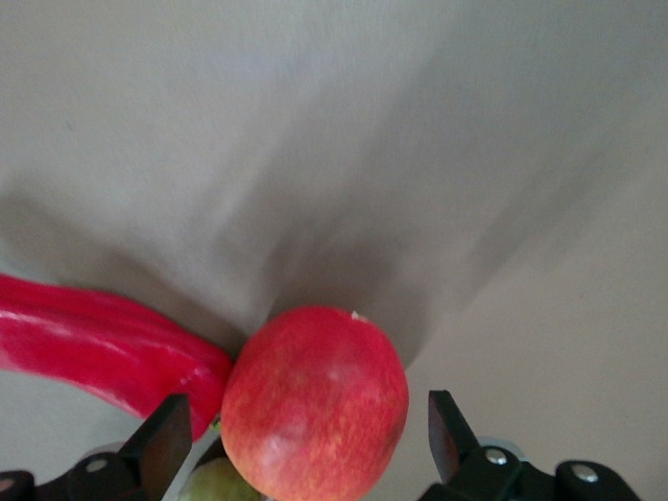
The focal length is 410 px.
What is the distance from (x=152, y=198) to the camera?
0.578 feet

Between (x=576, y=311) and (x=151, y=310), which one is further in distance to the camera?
(x=576, y=311)

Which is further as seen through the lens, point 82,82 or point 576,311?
point 576,311

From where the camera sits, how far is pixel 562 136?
0.584 ft

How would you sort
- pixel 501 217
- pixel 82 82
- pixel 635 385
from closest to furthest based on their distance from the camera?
1. pixel 82 82
2. pixel 501 217
3. pixel 635 385

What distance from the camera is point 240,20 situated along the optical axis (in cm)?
15.7

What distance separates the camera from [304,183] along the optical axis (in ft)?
0.584

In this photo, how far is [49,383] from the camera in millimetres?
200

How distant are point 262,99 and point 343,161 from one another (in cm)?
4.2

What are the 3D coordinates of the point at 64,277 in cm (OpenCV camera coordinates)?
(-12.3, 1.1, 18.0)

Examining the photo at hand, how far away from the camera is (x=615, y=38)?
0.167 m

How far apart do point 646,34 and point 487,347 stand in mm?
154

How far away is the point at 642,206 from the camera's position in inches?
7.48

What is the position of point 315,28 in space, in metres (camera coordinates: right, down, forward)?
(-0.008, -0.089, 0.159)

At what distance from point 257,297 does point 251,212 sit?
0.136 feet

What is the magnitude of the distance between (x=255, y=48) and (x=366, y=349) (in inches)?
4.93

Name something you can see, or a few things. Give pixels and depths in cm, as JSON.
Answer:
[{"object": "round red fruit", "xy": [313, 402], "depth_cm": 13.3}]

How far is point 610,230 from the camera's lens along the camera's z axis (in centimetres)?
19.3
